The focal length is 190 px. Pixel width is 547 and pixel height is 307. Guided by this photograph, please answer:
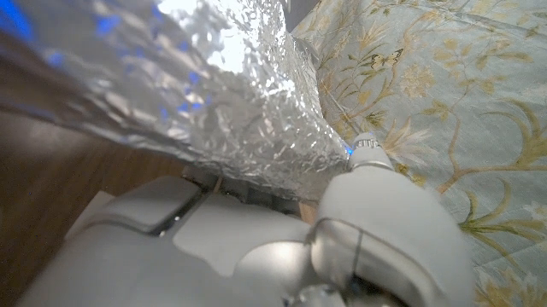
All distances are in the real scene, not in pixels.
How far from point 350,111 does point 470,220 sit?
0.364m

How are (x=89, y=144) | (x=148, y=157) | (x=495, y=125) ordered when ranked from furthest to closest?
(x=495, y=125), (x=148, y=157), (x=89, y=144)

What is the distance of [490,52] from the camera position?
1.310 feet

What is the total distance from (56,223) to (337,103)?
662 millimetres

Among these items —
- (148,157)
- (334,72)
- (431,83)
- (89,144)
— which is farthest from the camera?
(334,72)

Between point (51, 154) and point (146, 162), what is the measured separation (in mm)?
55

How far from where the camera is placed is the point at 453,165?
38.1cm

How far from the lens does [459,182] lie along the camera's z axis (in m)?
0.369

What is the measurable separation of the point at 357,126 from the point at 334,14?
0.588 meters

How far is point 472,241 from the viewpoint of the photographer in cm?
33.5

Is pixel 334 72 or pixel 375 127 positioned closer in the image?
pixel 375 127

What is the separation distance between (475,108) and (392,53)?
252 mm

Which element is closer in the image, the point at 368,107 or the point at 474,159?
the point at 474,159

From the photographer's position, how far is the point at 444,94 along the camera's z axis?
426 mm

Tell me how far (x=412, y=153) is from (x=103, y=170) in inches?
20.79

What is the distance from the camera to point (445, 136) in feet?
1.321

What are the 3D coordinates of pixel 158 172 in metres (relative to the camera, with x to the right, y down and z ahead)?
(-0.107, 0.010, 0.171)

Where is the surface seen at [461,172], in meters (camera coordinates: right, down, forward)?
(0.361, 0.023, 0.370)

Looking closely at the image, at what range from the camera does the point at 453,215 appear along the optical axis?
361mm

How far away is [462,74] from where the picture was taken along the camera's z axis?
41.6 centimetres

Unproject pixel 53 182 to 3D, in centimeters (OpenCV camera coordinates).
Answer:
(-13.2, 1.3, 11.2)

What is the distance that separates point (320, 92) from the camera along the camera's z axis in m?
0.725

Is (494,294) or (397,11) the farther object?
(397,11)
